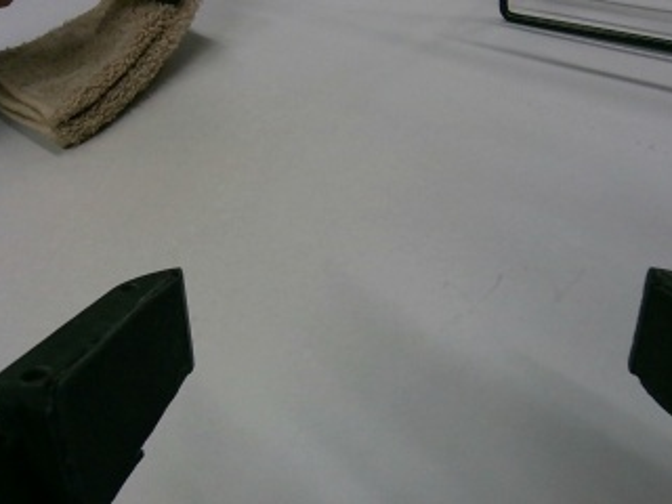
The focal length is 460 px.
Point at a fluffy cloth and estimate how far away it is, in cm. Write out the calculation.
Location: (61, 80)
Opposite edges: (4, 112), (190, 25)
Size in pixels = sqrt((190 - 4)**2 + (112 - 25)**2) = 205 px
Physical size ~ 12.5 cm
Distance from the camera = focal length * physical size / size in pixels = 460 * 12.5 / 205 = 28.0 cm
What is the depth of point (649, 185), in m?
0.16
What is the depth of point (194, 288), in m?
0.17
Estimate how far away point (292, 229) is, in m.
0.18
